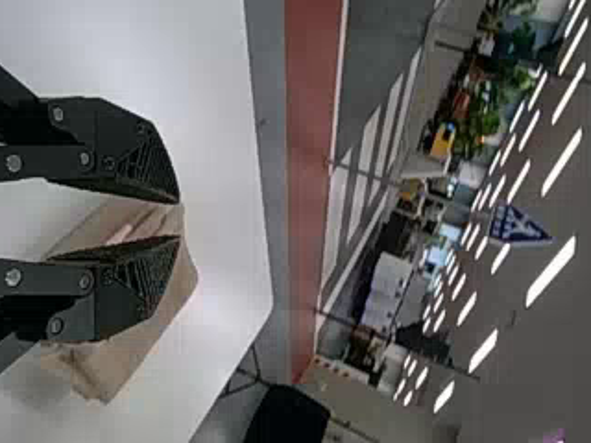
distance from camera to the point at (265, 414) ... 14.0 feet
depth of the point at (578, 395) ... 11.0 feet
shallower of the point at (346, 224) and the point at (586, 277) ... the point at (586, 277)
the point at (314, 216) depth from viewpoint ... 13.0 feet
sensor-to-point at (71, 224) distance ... 1.2 feet
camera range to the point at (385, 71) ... 14.3 feet
